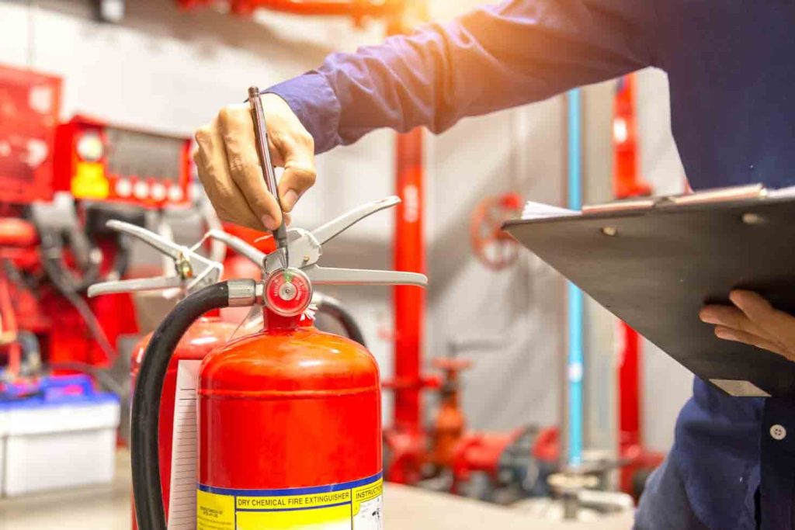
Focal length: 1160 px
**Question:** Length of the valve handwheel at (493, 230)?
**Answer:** Approximately 0.7 ft

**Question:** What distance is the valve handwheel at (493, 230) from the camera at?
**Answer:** Approximately 11.8 ft

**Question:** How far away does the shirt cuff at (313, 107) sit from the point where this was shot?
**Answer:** Approximately 4.2 ft

